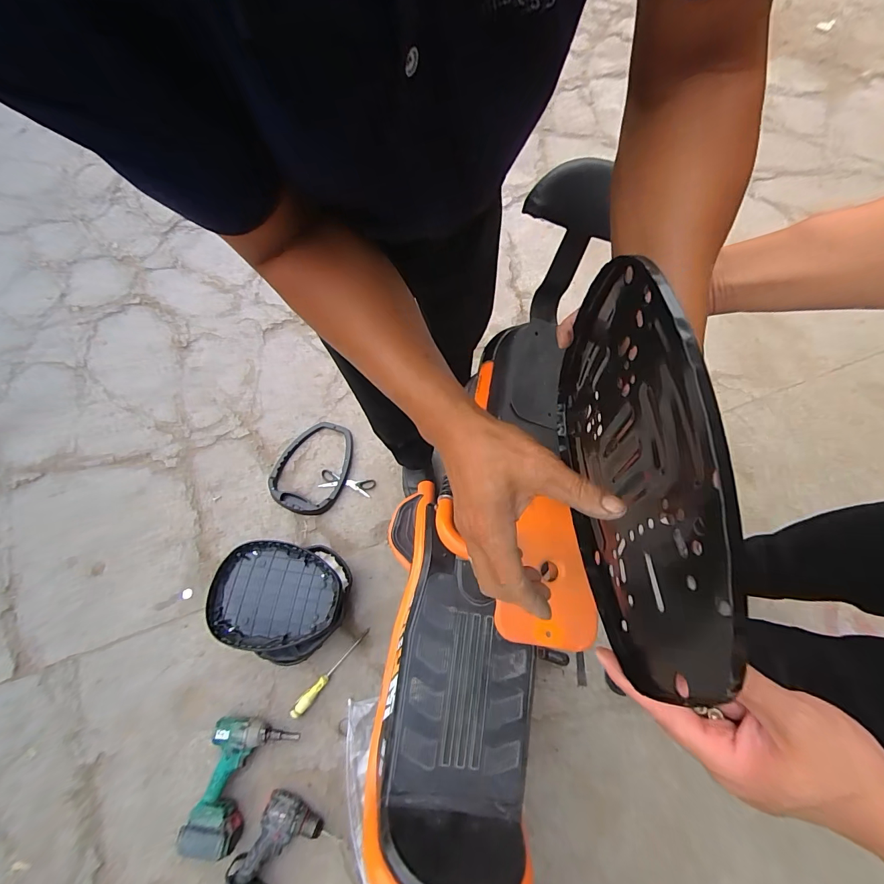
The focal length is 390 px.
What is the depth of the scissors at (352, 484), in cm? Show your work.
Edge pixels: (321, 476), (375, 486)
Real size parallel to the image plane ≈ 17.3 cm
Size in the image = √((375 - 321)² + (486 - 476)²) = 55 px
Distance = focal length · real size / size in the image = 390 · 17.3 / 55 = 122.7 cm
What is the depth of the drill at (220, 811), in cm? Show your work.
Edge pixels: (261, 719), (212, 862)
Real size parallel to the image plane ≈ 34.8 cm
Size in the image = √((261 - 212)² + (862 - 719)²) = 151 px
Distance = focal length · real size / size in the image = 390 · 34.8 / 151 = 89.9 cm
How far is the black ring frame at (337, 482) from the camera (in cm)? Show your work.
Edge pixels: (338, 424), (290, 511)
Real size parallel to the image plane ≈ 31.1 cm
Size in the image = √((338 - 290)² + (511 - 424)²) = 99 px
Distance = focal length · real size / size in the image = 390 · 31.1 / 99 = 122.5 cm
